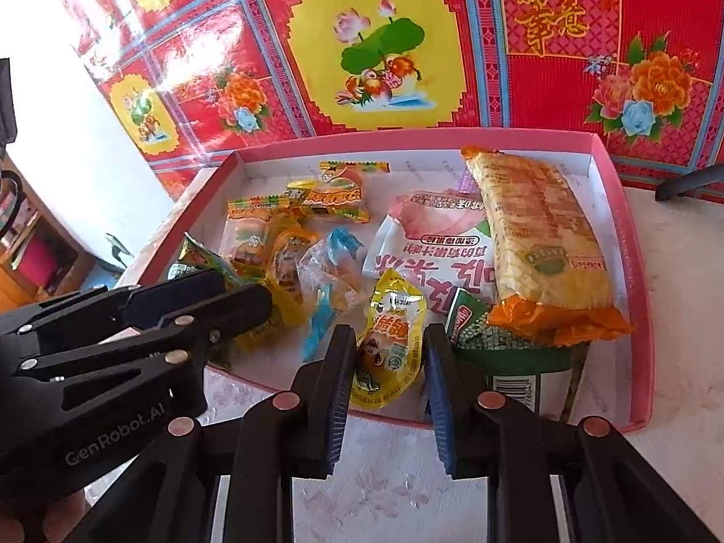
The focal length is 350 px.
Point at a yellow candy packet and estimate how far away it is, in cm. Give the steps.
Location: (389, 361)
Endpoints: (362, 336), (421, 345)
Apparent size = √((421 − 362)² + (345 − 336)²) = 60 px
True size ≈ 2.0 cm
Depth = focal length × true size ÷ apparent size = 350 × 2.0 ÷ 60 = 11.7 cm
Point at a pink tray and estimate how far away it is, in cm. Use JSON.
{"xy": [247, 171], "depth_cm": 27.8}
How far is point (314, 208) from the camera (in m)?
0.205
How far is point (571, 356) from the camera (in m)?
0.108
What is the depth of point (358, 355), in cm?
11.0
